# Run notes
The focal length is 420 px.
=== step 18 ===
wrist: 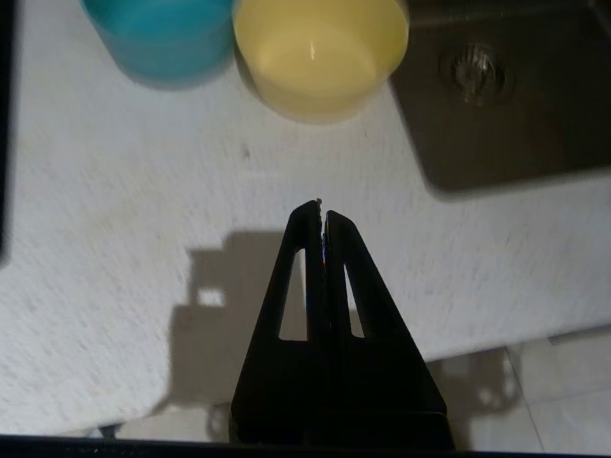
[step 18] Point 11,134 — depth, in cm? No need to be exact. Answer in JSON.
{"answer_cm": 29}

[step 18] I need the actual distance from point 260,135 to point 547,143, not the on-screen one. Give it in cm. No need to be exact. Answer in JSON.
{"answer_cm": 22}

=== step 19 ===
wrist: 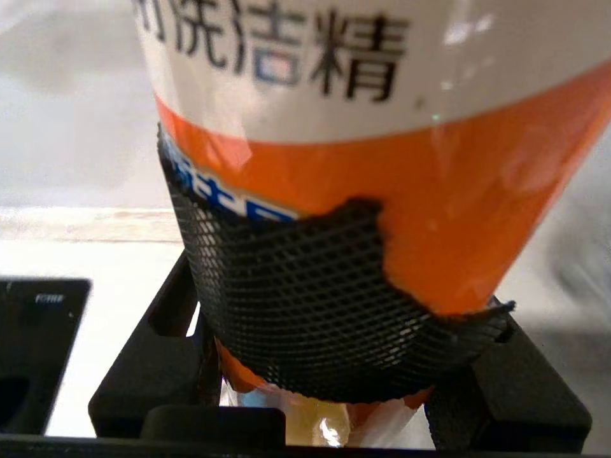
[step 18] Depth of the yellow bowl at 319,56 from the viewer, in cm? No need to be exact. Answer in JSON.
{"answer_cm": 35}

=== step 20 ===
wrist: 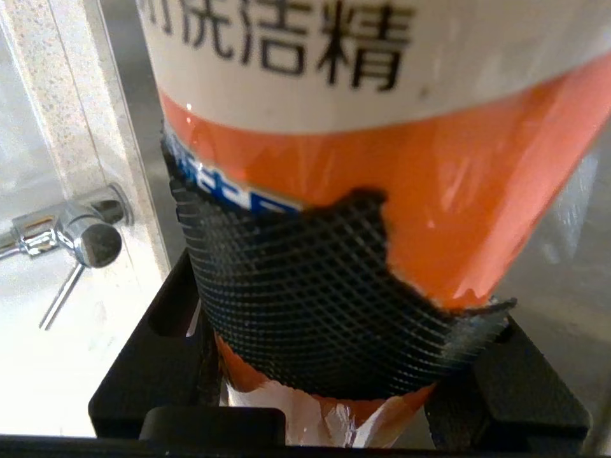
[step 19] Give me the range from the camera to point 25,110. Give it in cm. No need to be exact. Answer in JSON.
{"answer_cm": 35}

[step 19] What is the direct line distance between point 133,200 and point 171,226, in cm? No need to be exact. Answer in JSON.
{"answer_cm": 6}

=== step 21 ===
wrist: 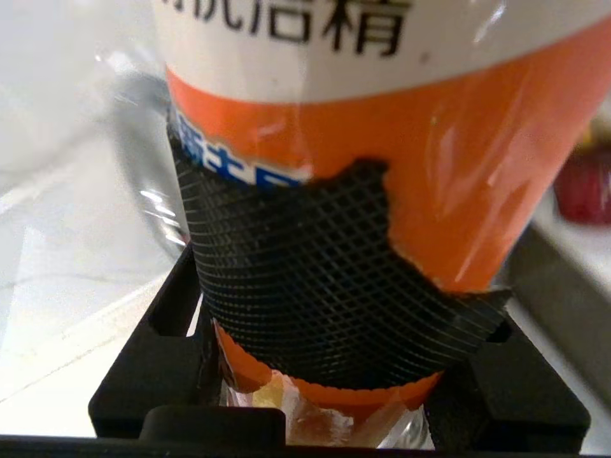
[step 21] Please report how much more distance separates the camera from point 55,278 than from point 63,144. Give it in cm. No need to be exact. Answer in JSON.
{"answer_cm": 9}

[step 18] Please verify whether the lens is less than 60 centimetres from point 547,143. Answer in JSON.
{"answer": true}

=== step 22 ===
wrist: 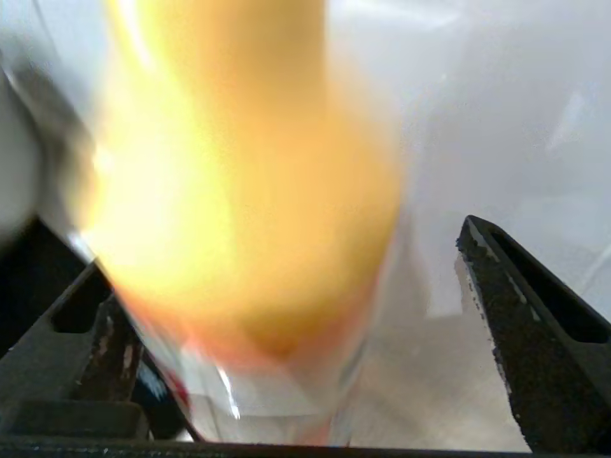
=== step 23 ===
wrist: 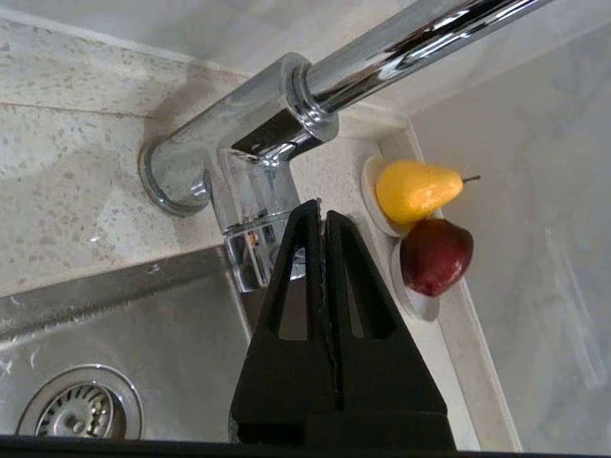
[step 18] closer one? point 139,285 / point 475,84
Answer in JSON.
{"answer": "point 139,285"}

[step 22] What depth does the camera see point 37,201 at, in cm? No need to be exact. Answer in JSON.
{"answer_cm": 30}

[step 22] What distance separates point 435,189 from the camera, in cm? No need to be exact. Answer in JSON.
{"answer_cm": 18}

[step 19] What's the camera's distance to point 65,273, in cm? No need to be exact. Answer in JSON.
{"answer_cm": 47}

